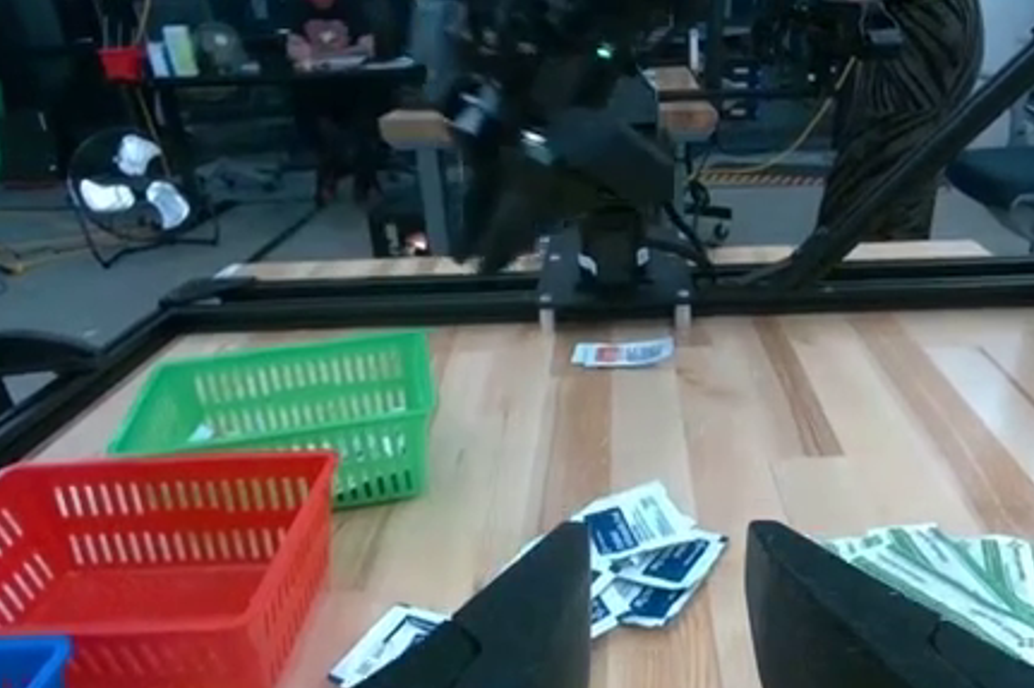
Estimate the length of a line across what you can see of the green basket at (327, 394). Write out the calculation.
Physical span ≈ 15.1 cm
Opposite edges: (108, 449), (430, 413)
Apparent span = sqrt((430 - 108)^2 + (449 - 413)^2) = 324 px
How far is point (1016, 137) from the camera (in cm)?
302.0
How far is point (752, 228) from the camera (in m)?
3.227
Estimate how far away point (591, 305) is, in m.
0.614
